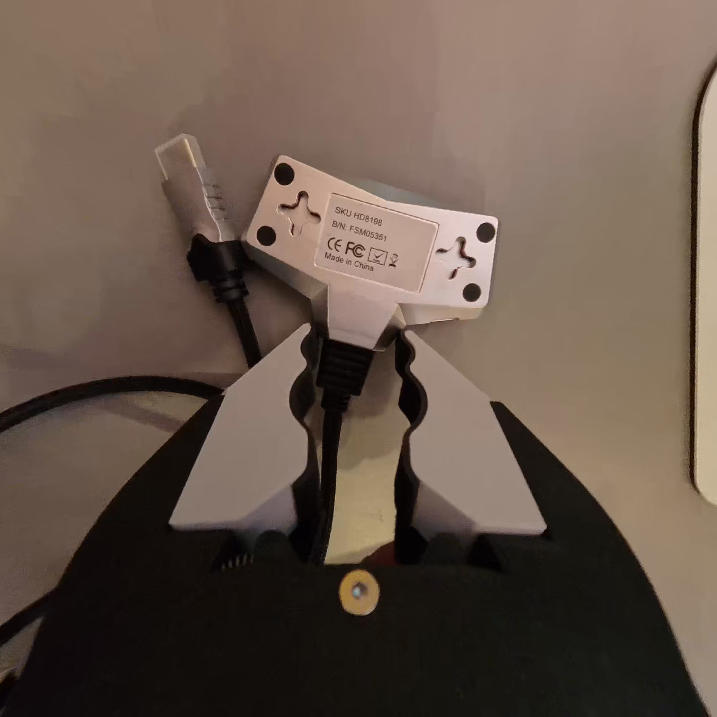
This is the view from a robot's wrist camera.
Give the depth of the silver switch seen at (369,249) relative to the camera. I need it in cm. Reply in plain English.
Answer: Estimated at 13.2 cm.
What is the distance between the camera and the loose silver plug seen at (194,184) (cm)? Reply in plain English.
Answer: Approximately 12.7 cm.
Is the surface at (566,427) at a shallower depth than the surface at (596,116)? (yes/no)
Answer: No.
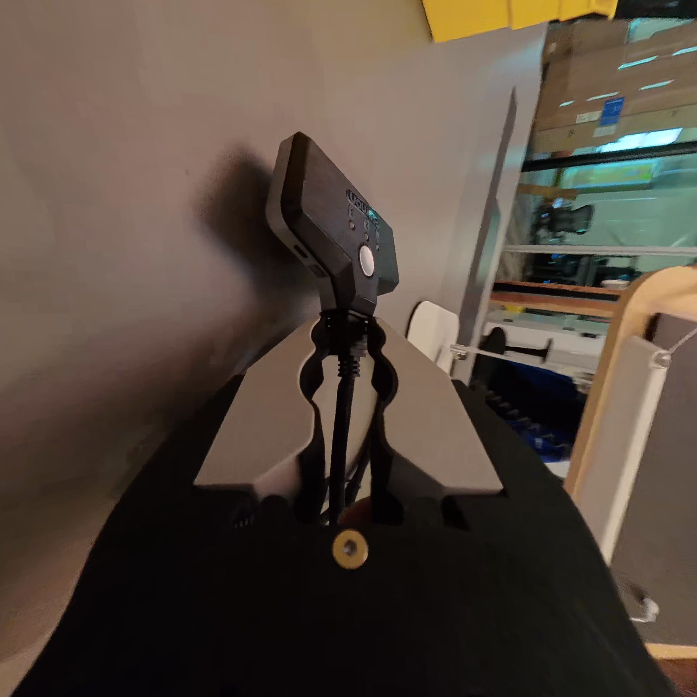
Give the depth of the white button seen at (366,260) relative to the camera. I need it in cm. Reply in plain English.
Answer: Estimated at 13.3 cm.
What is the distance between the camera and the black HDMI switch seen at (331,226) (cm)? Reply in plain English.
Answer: Approximately 11.3 cm.
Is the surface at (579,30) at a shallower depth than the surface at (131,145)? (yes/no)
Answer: No.
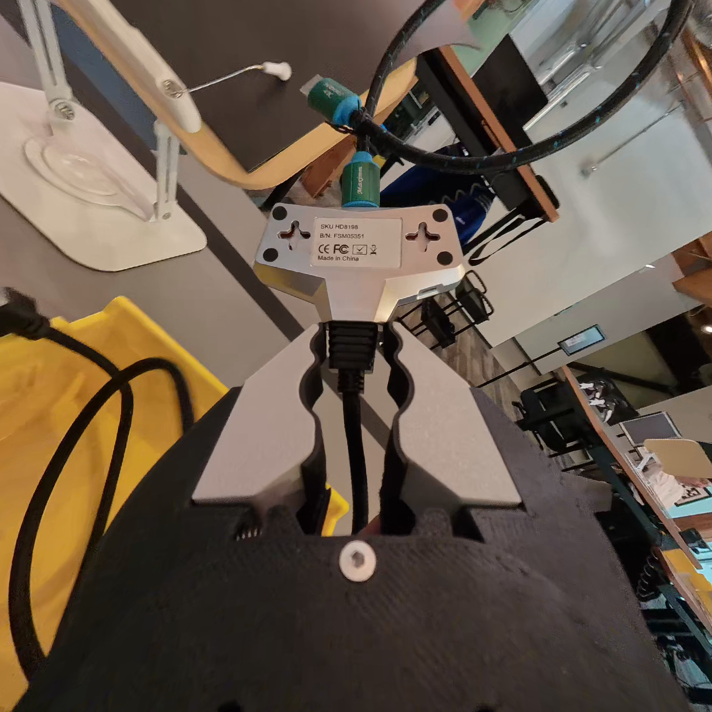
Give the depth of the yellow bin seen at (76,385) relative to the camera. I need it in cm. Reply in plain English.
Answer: Estimated at 20.7 cm.
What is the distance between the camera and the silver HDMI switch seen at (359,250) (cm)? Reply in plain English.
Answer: Approximately 13.9 cm.
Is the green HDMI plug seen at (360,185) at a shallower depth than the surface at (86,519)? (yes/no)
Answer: Yes.
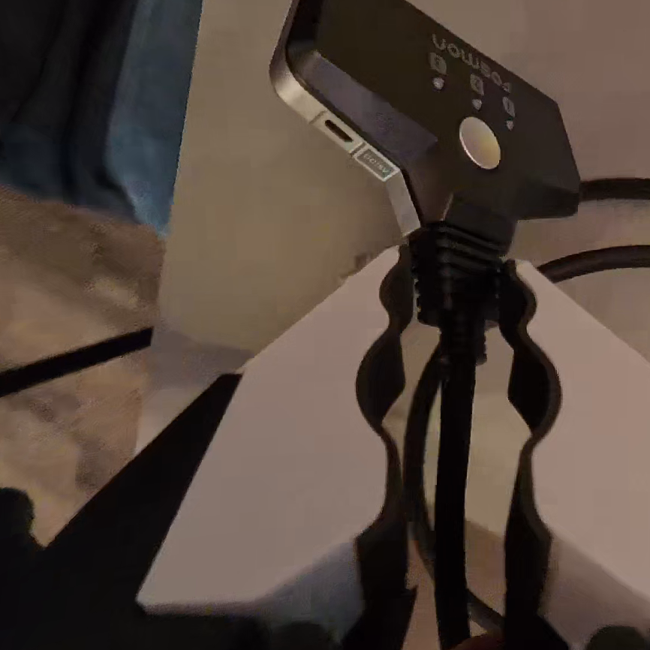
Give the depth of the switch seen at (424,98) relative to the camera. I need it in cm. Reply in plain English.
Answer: Estimated at 13.8 cm.
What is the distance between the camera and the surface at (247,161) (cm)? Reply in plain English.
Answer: Approximately 27.1 cm.
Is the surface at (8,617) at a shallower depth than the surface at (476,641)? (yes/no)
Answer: Yes.
